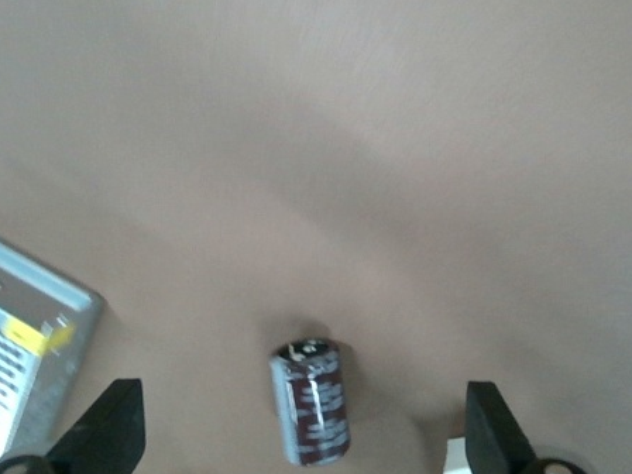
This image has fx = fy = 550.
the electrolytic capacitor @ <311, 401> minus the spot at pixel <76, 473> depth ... 119mm
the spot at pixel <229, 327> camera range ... 265mm
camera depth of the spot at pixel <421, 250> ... 235mm
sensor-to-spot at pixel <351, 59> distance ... 226mm
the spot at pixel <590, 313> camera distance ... 224mm
